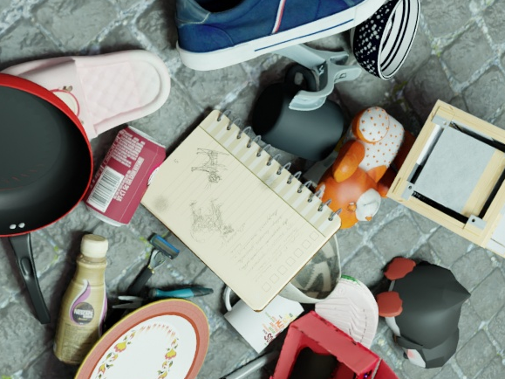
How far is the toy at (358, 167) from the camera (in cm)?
108.0
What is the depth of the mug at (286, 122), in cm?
106.0
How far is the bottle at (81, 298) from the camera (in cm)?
101.9
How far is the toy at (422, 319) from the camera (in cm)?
128.4
